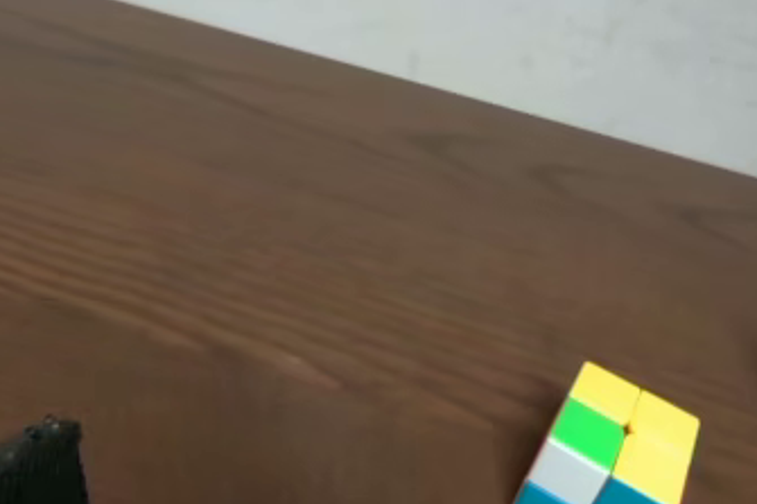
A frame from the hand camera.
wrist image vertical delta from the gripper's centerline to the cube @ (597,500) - down 138 millimeters
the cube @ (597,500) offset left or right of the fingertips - right 62 millimeters
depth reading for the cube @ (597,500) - 260 millimeters
